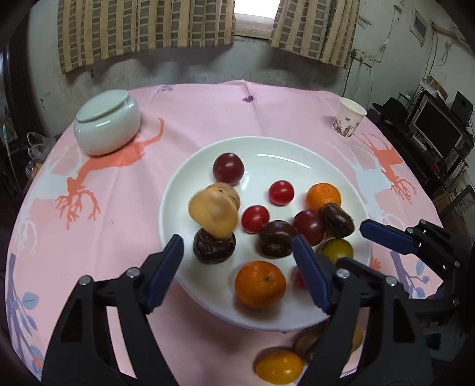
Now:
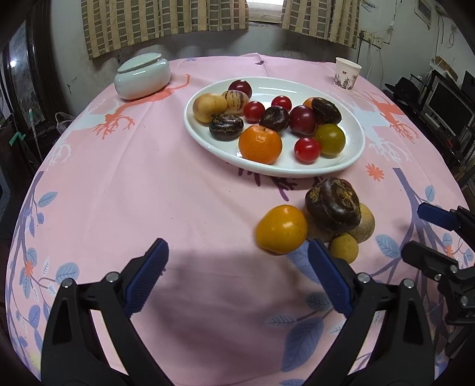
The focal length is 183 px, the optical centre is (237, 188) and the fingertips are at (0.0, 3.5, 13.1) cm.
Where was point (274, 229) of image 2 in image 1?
[274, 373]
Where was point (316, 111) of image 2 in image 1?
[326, 222]
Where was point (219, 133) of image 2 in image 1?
[206, 258]
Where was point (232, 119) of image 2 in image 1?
[222, 239]
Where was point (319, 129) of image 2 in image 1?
[327, 244]
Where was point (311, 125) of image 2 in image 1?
[319, 238]
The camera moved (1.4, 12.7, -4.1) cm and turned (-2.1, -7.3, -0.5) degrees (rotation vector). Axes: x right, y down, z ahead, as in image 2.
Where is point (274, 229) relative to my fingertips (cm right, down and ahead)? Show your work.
Match in image 1: (274, 373)
Lens distortion: too large to triangulate
Estimated depth ≈ 12.8 cm
Right of the camera = (x - centre x) × depth / focal length = (274 - 237) × 12.8 / 183 = 2.6 cm
Down from the camera = (y - centre y) × depth / focal length = (229 - 188) × 12.8 / 183 = 2.9 cm
From the fingertips = (right, down, depth) - fingertips = (2.6, 2.9, 12.8) - (0.0, 3.5, 13.1) = (2.6, -0.6, -0.3) cm
Between the fingers? maybe
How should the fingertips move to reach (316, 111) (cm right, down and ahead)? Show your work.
Match in image 1: (326, 222)
Lens distortion: too large to triangulate
Estimated depth ≈ 19.9 cm
Right of the camera ≈ 9.8 cm
Down from the camera ≈ -9.6 cm
From the fingertips = (right, down, depth) - fingertips = (9.8, -9.6, 19.9) - (0.0, 3.5, 13.1) = (9.8, -13.1, 6.8) cm
Between the fingers? no
